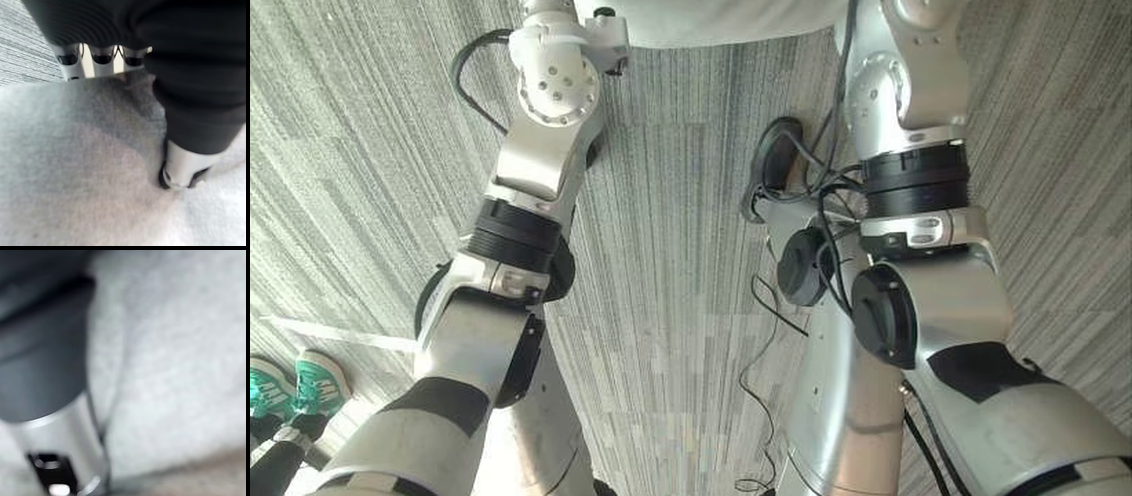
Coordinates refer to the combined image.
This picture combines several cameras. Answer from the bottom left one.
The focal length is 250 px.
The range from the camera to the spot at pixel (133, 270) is 7.7 cm.
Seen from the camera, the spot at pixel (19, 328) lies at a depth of 5.1 cm.
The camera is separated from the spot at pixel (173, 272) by 8.2 cm.
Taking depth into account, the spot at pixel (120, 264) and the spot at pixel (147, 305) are 1.5 cm apart.
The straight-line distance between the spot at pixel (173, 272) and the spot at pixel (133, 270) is 1.3 cm.
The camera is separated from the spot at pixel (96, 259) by 7.6 cm.
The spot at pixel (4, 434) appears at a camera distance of 6.6 cm.
